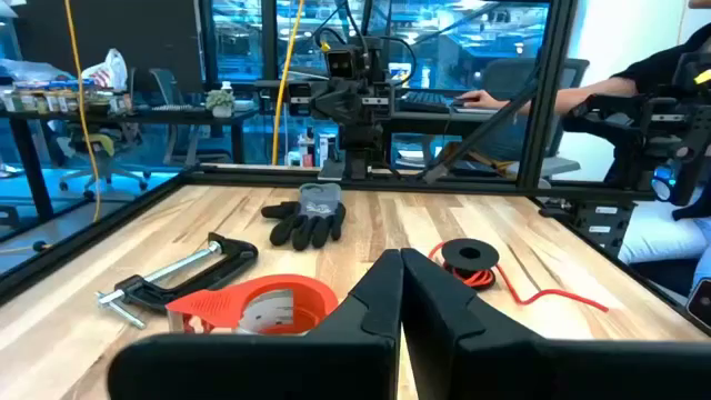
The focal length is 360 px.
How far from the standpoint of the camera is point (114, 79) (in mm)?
2955

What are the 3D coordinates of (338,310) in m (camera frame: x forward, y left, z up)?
(0.068, 0.004, -0.020)

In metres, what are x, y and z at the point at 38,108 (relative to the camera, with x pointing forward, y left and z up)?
(1.892, 1.703, 0.507)

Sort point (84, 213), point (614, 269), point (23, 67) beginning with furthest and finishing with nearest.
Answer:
1. point (84, 213)
2. point (23, 67)
3. point (614, 269)

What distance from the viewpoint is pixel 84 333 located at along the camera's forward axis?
0.335 metres

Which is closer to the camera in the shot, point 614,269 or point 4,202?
point 614,269

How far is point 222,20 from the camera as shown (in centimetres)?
339.1

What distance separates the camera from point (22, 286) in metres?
0.394

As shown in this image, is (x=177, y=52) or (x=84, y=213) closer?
(x=84, y=213)

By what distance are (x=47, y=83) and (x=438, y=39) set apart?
9.957 ft

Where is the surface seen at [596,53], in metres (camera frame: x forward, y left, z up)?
(2.677, -1.783, 1.127)

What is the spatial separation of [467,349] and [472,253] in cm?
41.2

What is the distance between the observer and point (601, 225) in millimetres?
769

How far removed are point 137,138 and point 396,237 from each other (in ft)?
10.722

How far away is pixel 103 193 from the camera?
9.941 ft

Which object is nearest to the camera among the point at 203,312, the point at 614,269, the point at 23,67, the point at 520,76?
the point at 203,312

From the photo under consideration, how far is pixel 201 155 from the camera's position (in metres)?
2.820

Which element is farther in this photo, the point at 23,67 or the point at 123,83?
the point at 123,83

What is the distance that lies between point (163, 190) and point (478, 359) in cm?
74.7

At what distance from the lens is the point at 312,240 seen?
51.0 centimetres

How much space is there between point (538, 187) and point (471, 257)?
0.403 m

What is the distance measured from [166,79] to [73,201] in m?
1.227

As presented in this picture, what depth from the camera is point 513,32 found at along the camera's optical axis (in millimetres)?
3379
